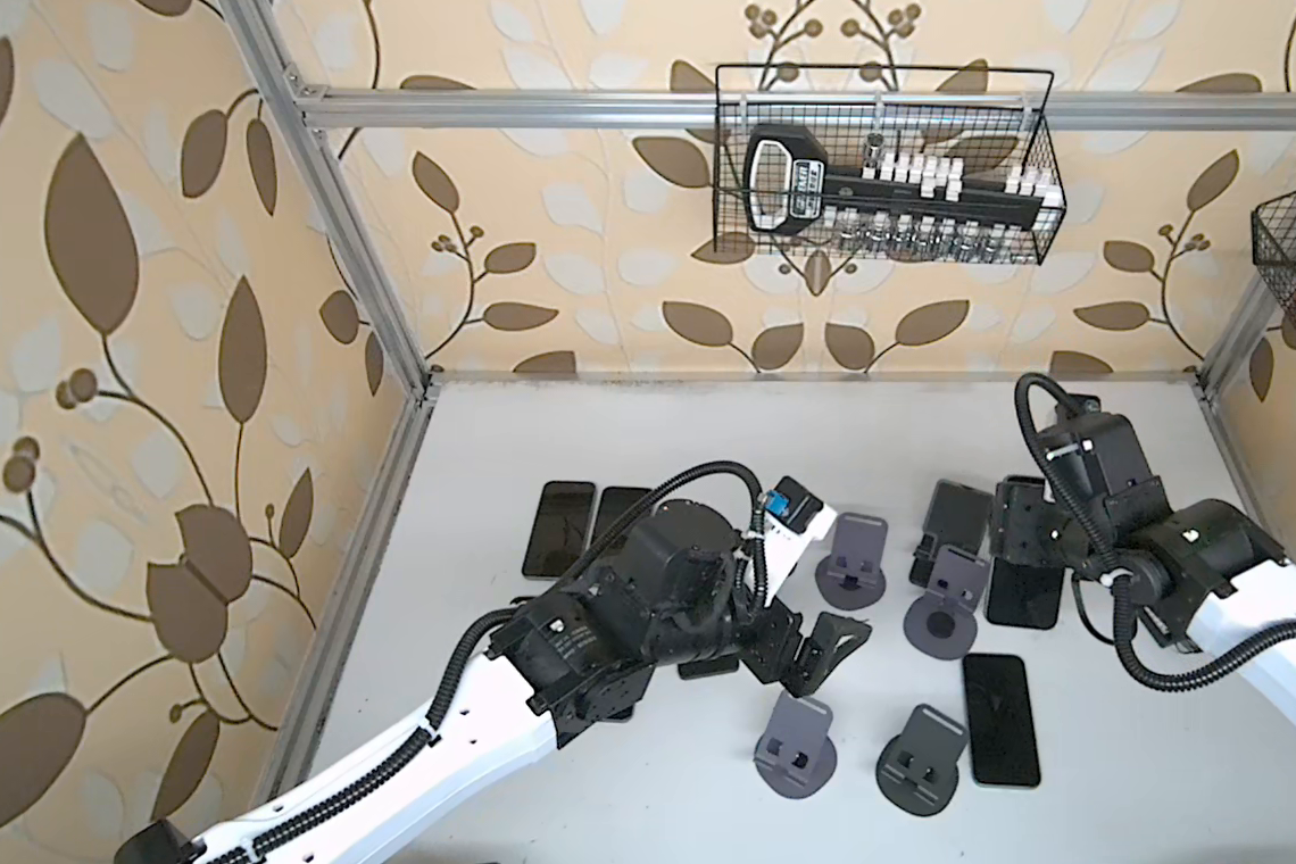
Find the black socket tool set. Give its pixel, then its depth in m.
(791, 185), 0.862 m
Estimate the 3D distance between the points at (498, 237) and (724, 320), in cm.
32.2
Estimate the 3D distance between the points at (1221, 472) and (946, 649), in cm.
48.6
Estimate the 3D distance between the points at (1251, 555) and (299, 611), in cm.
98.5
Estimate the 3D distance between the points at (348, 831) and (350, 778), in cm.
3.0
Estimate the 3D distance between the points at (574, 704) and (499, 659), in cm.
5.3
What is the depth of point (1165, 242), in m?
1.088
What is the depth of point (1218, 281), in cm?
113.6
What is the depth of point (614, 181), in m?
1.026
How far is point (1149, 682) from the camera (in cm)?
48.7
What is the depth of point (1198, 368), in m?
1.265
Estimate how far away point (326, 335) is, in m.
1.056
